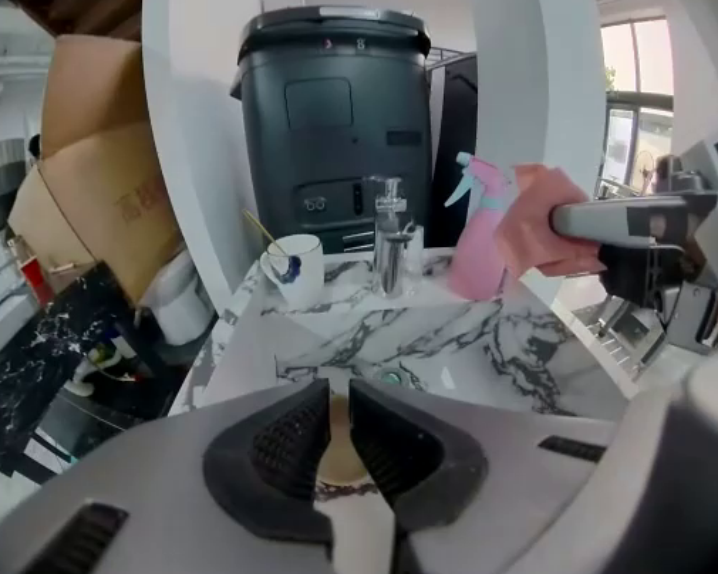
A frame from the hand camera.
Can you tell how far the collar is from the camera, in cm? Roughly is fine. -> No collar in this image
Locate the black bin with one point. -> 336,125
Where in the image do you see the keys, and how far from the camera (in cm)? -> Keys not visible
